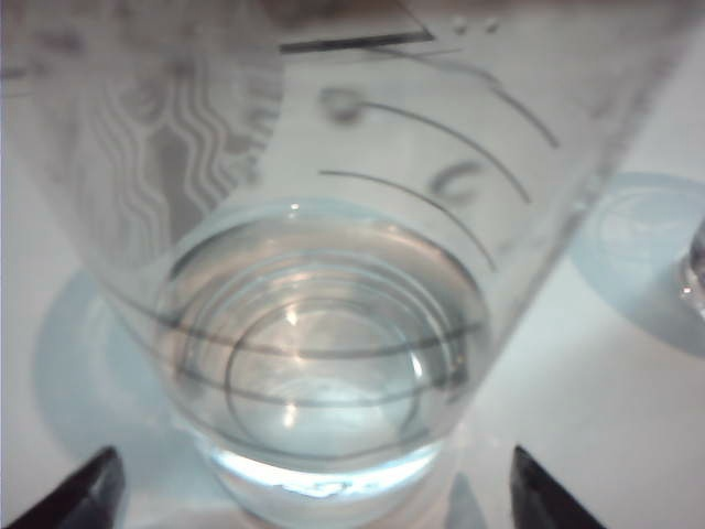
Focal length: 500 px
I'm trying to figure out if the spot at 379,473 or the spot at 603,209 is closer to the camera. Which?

the spot at 379,473

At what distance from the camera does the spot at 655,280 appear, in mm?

187 millimeters

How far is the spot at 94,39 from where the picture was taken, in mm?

284 millimeters

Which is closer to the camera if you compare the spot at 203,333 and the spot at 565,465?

the spot at 565,465

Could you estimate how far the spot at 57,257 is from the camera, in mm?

173 millimeters

